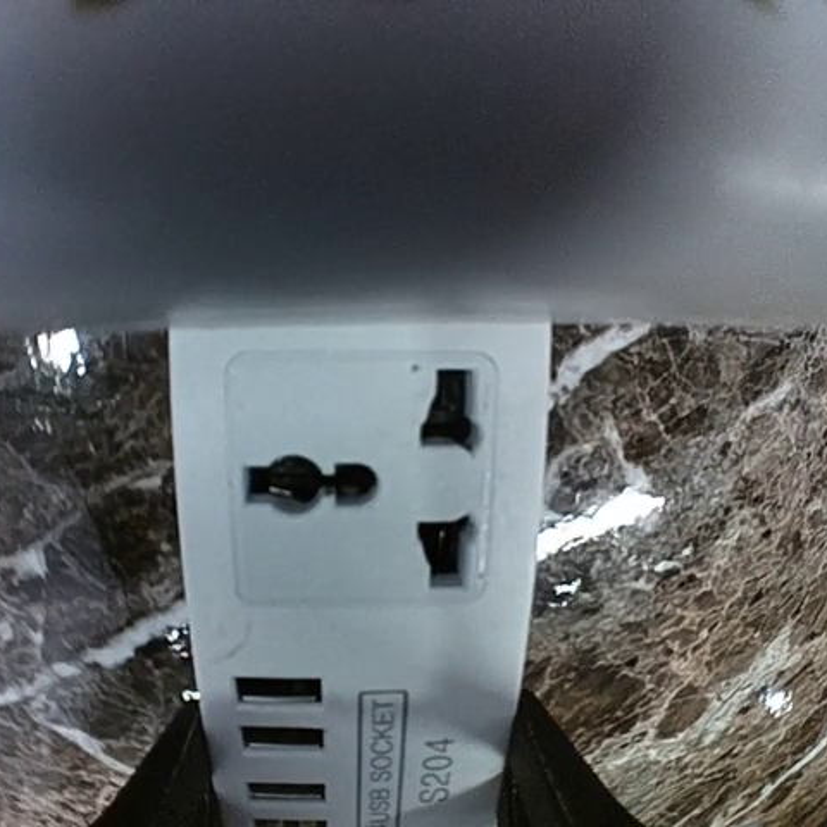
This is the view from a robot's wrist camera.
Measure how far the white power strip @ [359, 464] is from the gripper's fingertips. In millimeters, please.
51 mm

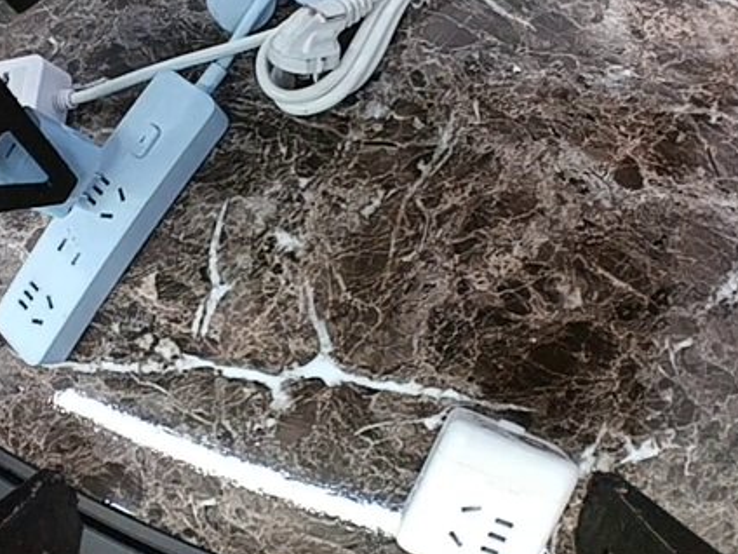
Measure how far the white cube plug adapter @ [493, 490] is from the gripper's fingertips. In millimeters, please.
135 mm

